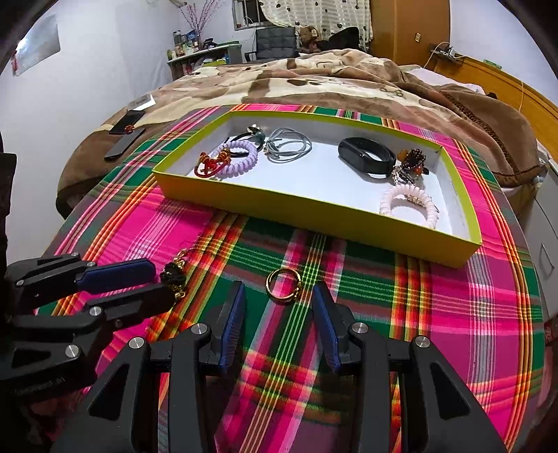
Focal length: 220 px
Prompt: Using depth, how far is the spot at (361, 342) from the yellow-green box at (314, 208)?
Response: 9 centimeters.

Prompt: Is it the phone at (126, 138) or the spot at (114, 329) that's closer to the camera?
Response: The spot at (114, 329).

Prompt: I need the actual distance from the spot at (264, 376) to the phone at (126, 138), not the on-screen one.
Response: 72 centimeters.

Prompt: How far from the camera would you say the yellow-green box at (314, 208) is?
Response: 14 centimeters.

Prompt: Distance of the brown blanket at (314, 80) relative to the spot at (336, 173)?
Response: 70 centimeters.

